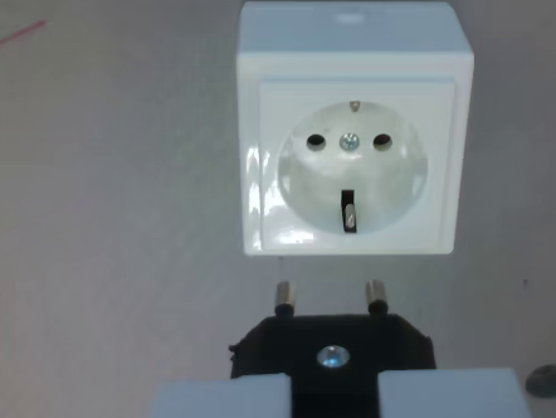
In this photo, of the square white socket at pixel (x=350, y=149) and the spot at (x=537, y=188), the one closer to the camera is the square white socket at pixel (x=350, y=149).
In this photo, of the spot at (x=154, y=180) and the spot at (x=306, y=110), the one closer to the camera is the spot at (x=306, y=110).
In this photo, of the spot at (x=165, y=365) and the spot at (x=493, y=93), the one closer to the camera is the spot at (x=493, y=93).
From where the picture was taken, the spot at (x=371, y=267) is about 27.5 centimeters away.
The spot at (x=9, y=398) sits 31.0 centimeters from the camera.
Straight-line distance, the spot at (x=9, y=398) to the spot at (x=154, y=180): 11.7 centimeters.
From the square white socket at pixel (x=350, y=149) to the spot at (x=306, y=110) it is 2.9 centimeters.
